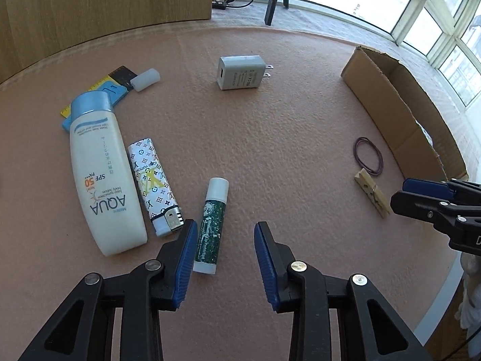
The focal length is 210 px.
I'm curious how wide the lip balm stick at column 217, row 189 is.
=> 14 millimetres
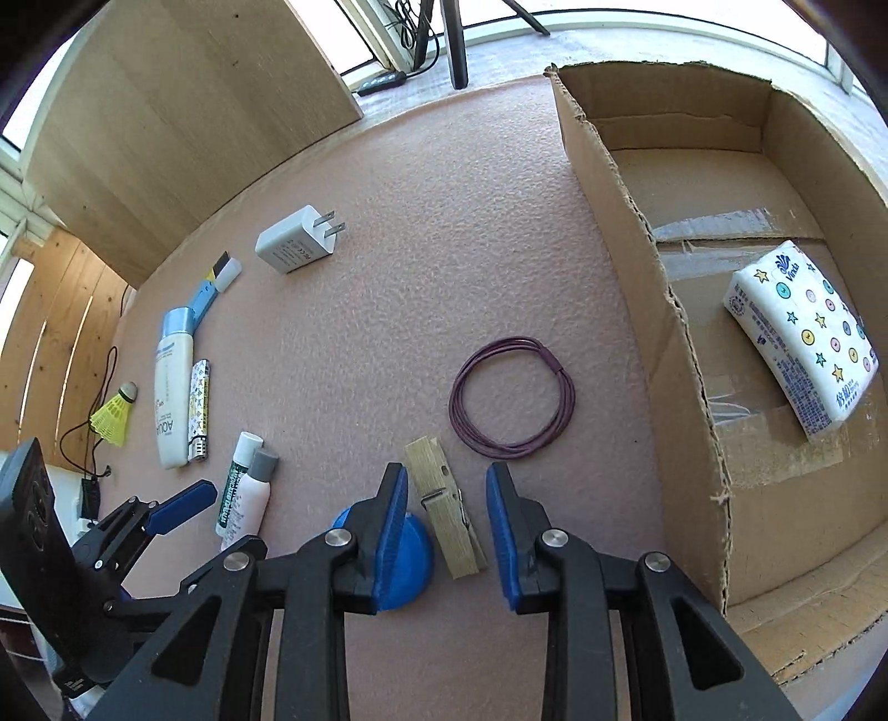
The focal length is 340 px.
I'm curious how wide the wooden clothespin is.
=> 15 millimetres
